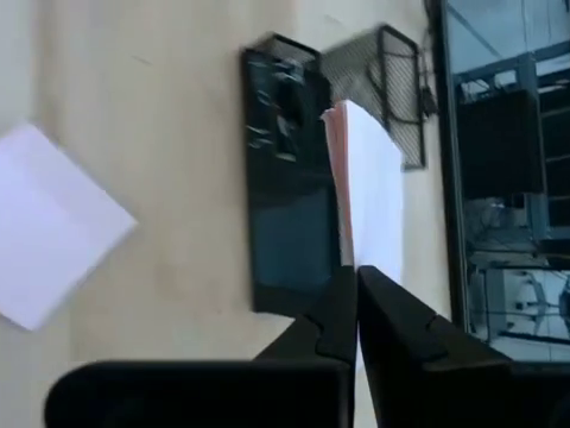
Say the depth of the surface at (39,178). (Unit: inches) Roughly 8 inches.
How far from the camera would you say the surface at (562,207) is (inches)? Depth: 84 inches.
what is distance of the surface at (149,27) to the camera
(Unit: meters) 0.26 meters from the camera.
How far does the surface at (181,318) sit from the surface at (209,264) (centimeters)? Best guess: 4 centimeters.
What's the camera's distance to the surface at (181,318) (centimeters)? 27 centimeters.
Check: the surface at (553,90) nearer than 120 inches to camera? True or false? True.
